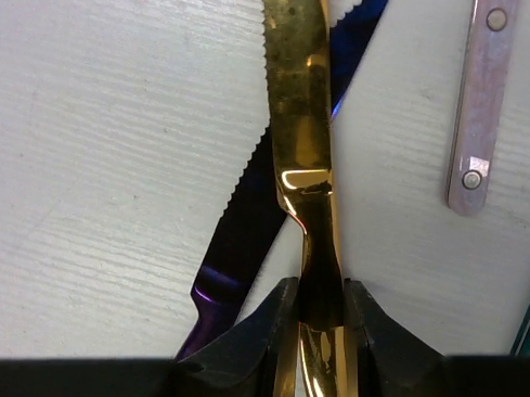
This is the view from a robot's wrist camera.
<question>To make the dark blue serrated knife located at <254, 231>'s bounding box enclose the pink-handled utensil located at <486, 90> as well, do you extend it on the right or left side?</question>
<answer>right</answer>
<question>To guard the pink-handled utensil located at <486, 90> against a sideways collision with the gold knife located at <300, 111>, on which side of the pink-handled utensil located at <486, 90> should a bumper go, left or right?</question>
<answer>left</answer>
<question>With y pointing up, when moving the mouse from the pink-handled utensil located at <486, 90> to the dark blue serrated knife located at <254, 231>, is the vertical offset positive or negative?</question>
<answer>negative</answer>
